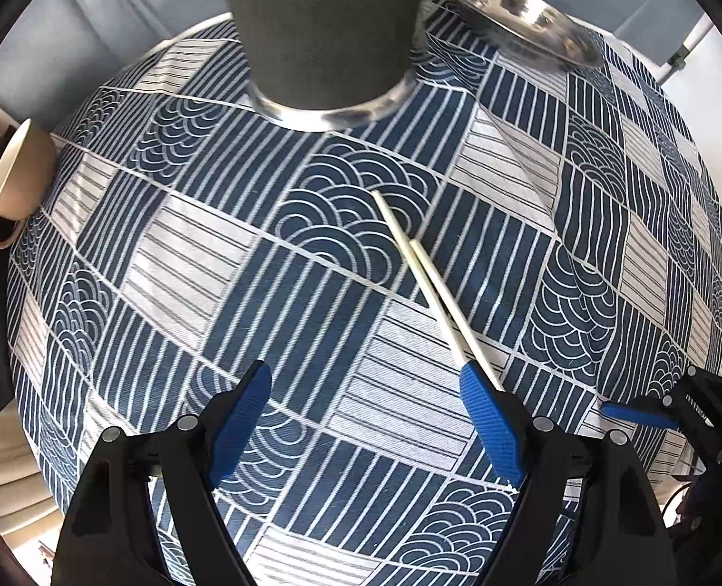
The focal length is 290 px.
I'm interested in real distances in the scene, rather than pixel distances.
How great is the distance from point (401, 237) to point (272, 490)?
151mm

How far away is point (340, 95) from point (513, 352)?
171 mm

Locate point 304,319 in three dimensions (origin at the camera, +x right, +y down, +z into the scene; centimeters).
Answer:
(-2.8, 1.3, 14.1)

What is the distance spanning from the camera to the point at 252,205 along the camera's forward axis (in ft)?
0.487

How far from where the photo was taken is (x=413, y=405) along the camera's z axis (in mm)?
136

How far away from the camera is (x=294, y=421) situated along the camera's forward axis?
0.436 feet

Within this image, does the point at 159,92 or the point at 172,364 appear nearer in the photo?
the point at 172,364

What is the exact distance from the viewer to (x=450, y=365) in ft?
0.454

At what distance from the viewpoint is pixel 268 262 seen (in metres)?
0.144

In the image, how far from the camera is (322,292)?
143 mm

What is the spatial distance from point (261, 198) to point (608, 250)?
23.0cm

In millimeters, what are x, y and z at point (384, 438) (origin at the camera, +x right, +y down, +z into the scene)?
(12, 73, 133)

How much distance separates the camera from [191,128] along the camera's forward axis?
0.513ft

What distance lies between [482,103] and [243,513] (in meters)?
0.306

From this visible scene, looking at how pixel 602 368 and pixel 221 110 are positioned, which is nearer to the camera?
pixel 602 368

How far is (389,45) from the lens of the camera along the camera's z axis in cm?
11.0

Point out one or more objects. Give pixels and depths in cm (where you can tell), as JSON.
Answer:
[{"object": "cream cup", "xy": [13, 178]}, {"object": "chopsticks", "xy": [426, 282], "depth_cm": 14.2}, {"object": "metal bowl", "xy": [521, 21]}]
